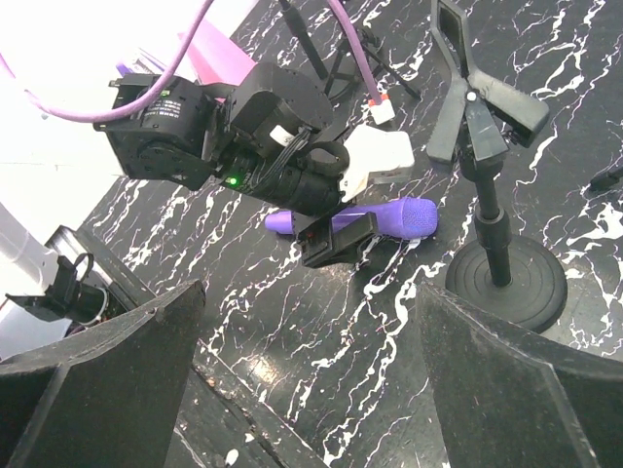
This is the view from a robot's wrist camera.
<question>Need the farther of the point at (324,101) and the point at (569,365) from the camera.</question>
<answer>The point at (324,101)</answer>
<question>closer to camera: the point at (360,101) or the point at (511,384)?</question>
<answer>The point at (511,384)</answer>
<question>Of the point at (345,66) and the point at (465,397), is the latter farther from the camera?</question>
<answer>Nope</answer>
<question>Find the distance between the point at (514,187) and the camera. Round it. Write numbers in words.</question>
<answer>Seventeen inches</answer>
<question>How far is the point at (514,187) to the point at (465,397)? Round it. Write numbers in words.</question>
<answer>Fifteen inches</answer>
